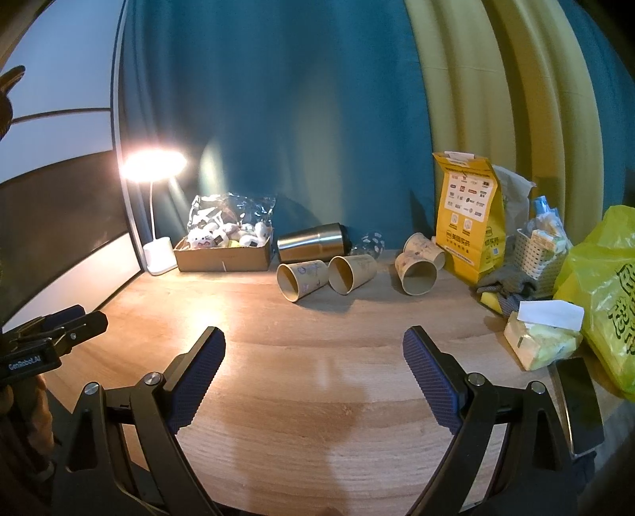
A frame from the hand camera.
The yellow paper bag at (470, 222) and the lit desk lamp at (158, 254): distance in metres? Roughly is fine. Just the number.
0.77

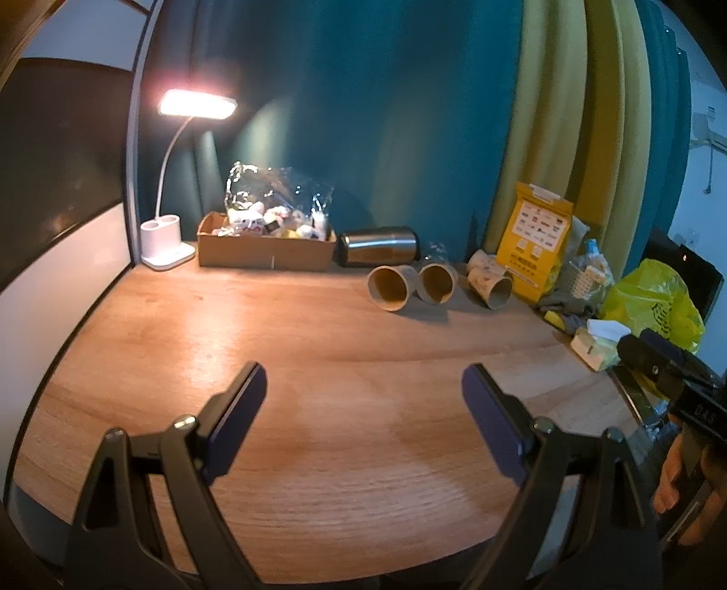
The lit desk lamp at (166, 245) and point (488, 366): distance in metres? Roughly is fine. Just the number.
0.60

